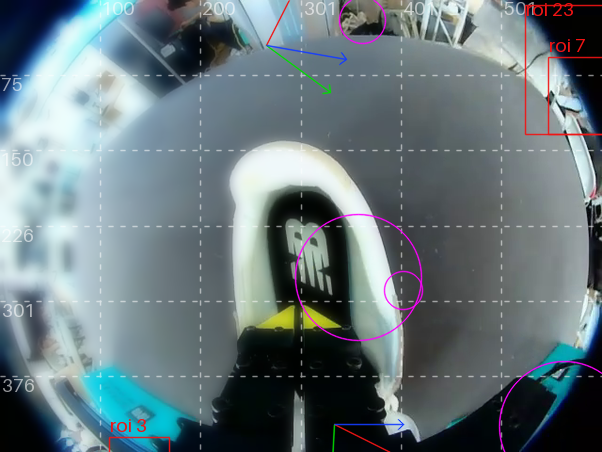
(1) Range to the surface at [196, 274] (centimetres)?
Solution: Approximately 21.0 cm.
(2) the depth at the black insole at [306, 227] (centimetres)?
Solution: That's 13.2 cm.
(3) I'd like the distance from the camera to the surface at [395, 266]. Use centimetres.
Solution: Roughly 16.8 cm.
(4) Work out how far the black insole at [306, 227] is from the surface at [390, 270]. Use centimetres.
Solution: That's roughly 9.6 cm.
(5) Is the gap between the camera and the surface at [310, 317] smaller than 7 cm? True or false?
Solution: false
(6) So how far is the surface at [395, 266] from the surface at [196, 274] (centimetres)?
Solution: Roughly 21.7 cm.
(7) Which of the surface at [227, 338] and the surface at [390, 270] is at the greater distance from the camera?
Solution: The more distant is the surface at [227, 338].
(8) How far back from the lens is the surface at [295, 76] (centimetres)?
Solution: 21.6 cm, roughly.
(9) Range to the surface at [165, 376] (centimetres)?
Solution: Its depth is about 21.2 cm.
